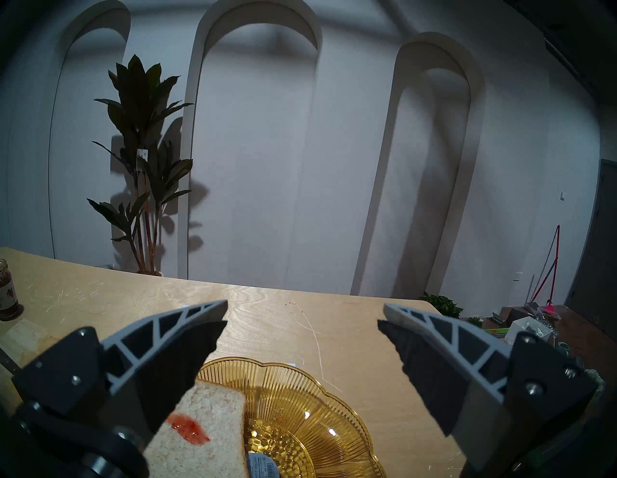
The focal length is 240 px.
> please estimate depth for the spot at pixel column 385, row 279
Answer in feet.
about 6.6 ft
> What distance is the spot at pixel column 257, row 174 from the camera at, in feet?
about 5.6 ft
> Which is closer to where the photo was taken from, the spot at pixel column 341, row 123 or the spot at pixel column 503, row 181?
the spot at pixel column 341, row 123
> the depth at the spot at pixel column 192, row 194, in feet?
about 5.5 ft
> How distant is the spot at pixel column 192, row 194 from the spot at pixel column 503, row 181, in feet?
about 8.1 ft
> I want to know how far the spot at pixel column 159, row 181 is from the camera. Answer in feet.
about 4.4 ft
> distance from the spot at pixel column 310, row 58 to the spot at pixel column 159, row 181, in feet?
about 4.3 ft
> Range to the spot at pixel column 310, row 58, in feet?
about 5.0 ft
